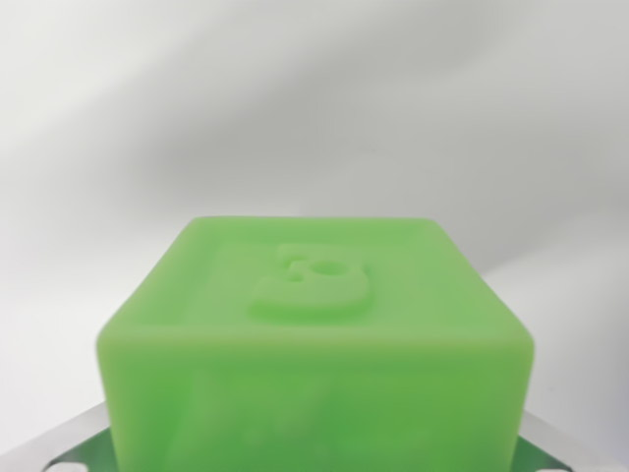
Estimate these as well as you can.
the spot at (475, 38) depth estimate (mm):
139
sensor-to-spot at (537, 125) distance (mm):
146
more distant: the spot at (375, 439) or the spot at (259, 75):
spot at (259, 75)
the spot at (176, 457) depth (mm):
75
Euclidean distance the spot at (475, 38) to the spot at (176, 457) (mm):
126
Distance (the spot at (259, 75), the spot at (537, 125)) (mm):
82
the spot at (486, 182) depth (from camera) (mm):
152
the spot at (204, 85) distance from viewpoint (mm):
144
